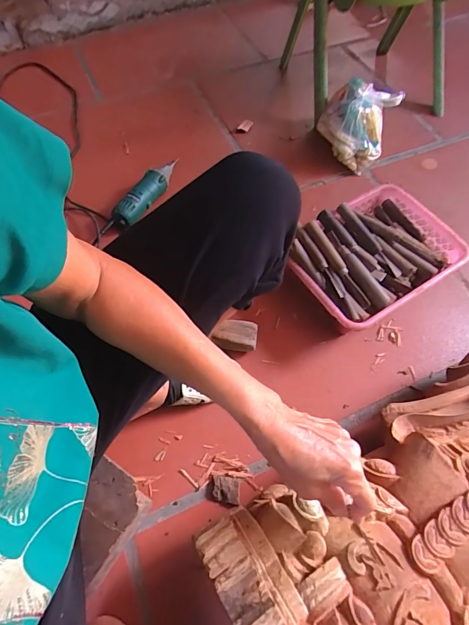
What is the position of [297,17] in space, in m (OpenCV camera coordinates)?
(0.184, -0.865, 1.115)

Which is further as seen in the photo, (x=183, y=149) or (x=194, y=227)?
(x=183, y=149)

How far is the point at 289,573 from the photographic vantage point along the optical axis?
0.374m

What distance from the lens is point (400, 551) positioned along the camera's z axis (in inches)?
15.13

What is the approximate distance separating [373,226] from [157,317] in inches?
22.37

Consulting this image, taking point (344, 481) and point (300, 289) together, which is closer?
point (344, 481)

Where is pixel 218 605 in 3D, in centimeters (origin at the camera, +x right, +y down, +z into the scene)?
(-2.2, 39.9, 51.8)

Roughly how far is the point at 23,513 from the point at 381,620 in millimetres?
327

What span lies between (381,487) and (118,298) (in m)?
0.366

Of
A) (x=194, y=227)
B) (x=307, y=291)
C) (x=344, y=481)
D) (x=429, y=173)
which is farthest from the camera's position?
(x=429, y=173)

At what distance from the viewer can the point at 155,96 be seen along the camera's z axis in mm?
1033

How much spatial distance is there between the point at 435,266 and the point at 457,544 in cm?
49.6

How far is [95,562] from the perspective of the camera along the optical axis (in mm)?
468

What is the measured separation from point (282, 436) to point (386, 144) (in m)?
1.131

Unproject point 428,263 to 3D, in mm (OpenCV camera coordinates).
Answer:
(371, -94, 729)

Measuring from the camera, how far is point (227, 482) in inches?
23.27

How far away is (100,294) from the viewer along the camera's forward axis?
34.3cm

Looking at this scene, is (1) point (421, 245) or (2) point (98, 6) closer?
(1) point (421, 245)

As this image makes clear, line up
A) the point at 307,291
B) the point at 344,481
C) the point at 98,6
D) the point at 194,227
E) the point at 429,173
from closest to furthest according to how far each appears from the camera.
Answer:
the point at 344,481, the point at 194,227, the point at 307,291, the point at 429,173, the point at 98,6

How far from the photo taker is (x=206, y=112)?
1.018 meters

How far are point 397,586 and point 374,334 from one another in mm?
437

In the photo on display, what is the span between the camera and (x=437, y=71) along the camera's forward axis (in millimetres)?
1004

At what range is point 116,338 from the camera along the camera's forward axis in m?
0.360
